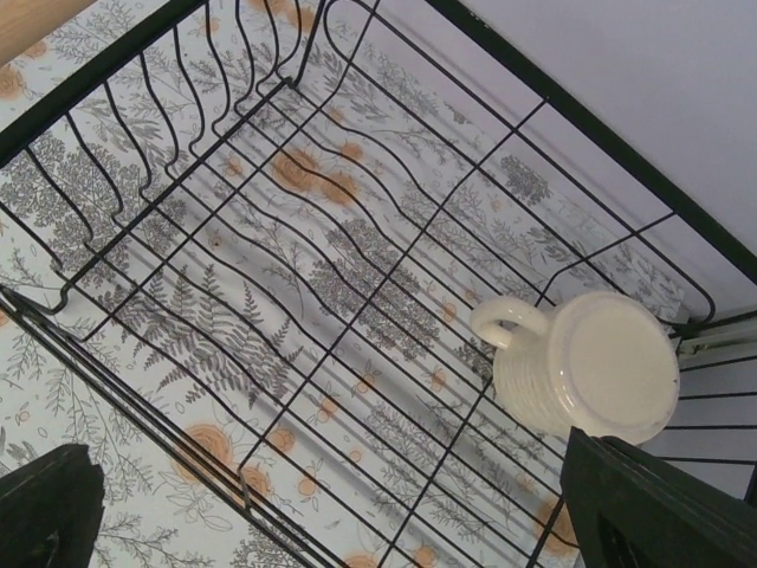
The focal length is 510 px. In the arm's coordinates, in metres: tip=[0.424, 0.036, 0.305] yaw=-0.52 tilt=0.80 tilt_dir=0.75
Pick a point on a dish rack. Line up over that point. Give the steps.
Dish rack: at (314, 201)
Spot straight below the gripper: (227, 455)
Offset right in the image ≈ 0.058 m
Offset up in the image ≈ 0.205 m
Image right, in the arm's axes = (cos(yaw), sin(yaw)) = (cos(-0.52), sin(-0.52)) = (0.868, -0.497)
Image up, in the arm's axes = (-sin(yaw), cos(yaw)) = (0.497, 0.868)
Move = offset right × image right + offset up × image up = 0.058 × (0.868, -0.497) + 0.205 × (0.497, 0.868) = (0.152, 0.149) m
Goal = tip + move = (0.424, 0.036) + (0.152, 0.149) = (0.576, 0.185) m
Distance to move = √(0.152² + 0.149²) = 0.213 m
Lined up to begin with (within 0.02 m)? 0.213 ≥ 0.02, so no
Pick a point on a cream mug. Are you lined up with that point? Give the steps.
Cream mug: at (586, 366)
Spot straight below the gripper: (227, 455)
Offset right in the image ≈ 0.216 m
Offset up in the image ≈ 0.056 m
Image right, in the arm's axes = (cos(yaw), sin(yaw)) = (cos(-0.52), sin(-0.52)) = (0.868, -0.497)
Image up, in the arm's axes = (-sin(yaw), cos(yaw)) = (0.497, 0.868)
Move = offset right × image right + offset up × image up = 0.216 × (0.868, -0.497) + 0.056 × (0.497, 0.868) = (0.215, -0.059) m
Goal = tip + move = (0.424, 0.036) + (0.215, -0.059) = (0.639, -0.023) m
Distance to move = √(0.215² + (-0.059)²) = 0.223 m
Lined up (within 0.02 m)? 0.223 ≥ 0.02, so no
